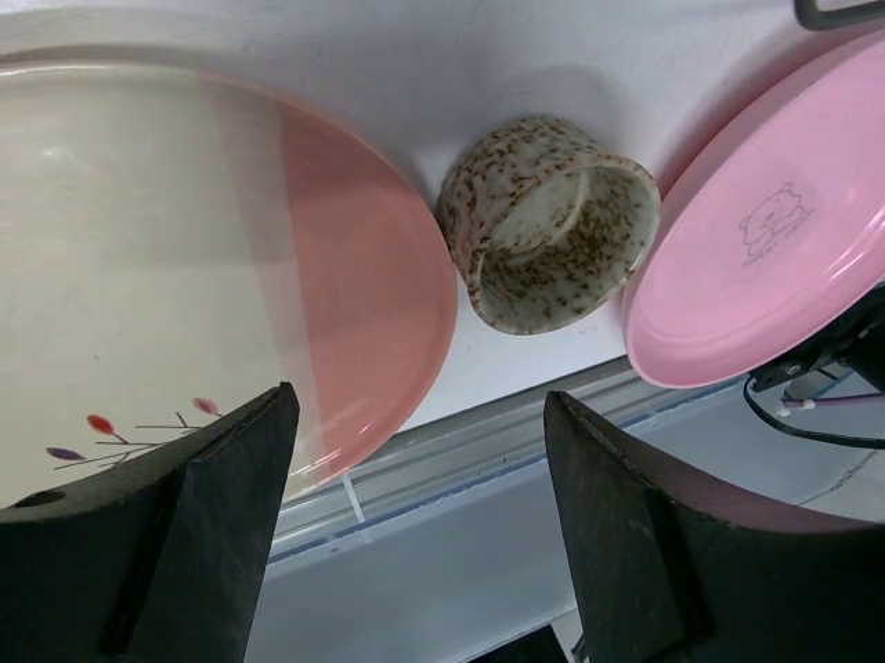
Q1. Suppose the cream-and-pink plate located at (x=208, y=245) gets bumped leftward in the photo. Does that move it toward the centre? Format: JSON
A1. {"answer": "no"}

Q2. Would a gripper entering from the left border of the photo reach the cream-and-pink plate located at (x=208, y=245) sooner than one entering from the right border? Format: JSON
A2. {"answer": "yes"}

